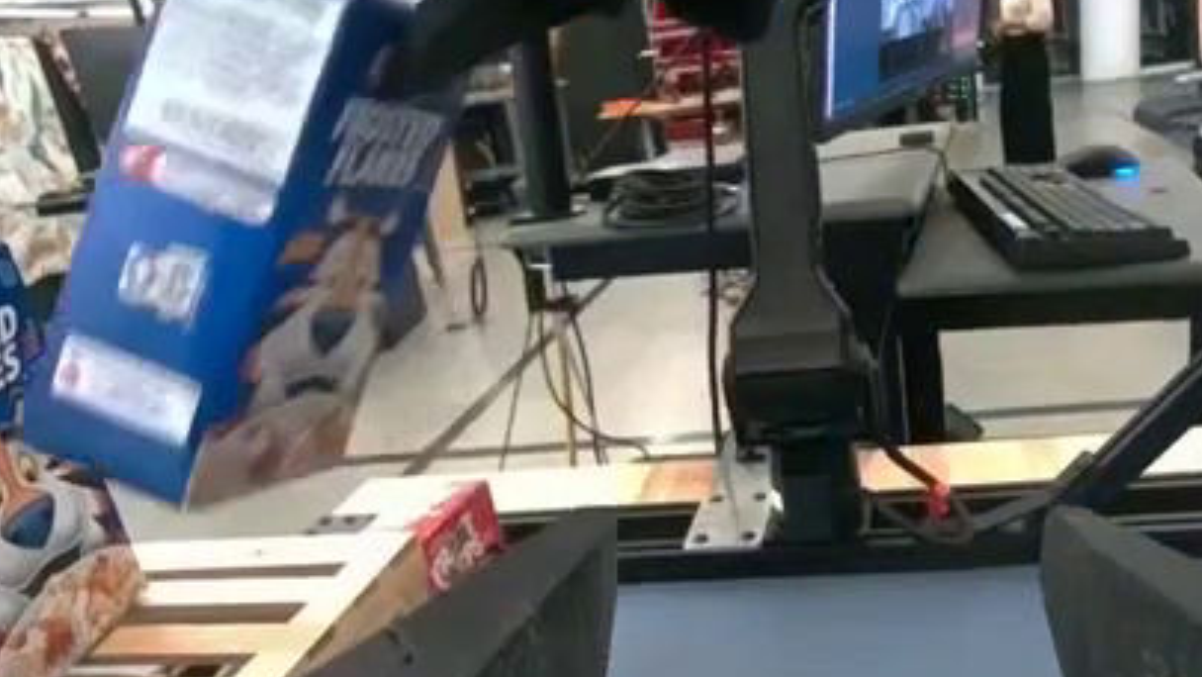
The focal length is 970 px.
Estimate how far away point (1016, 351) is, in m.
3.10
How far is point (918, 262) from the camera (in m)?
1.15
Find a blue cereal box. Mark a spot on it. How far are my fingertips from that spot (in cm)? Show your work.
Where the fingertips would meet: pixel (833, 550), depth ≈ 11.0 cm
Blue cereal box: pixel (265, 179), depth ≈ 20.0 cm
Forward = object depth - fingertip depth = 20.0 - 11.0 = 9.0 cm
Right of the fingertips ≈ -11.0 cm
Down from the fingertips ≈ -6.1 cm
Straight-line distance = sqrt(forward^2 + right^2 + down^2) = sqrt(9.0^2 + (-11.0)^2 + (-6.1)^2) = 15.5 cm
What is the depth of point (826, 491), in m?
0.60
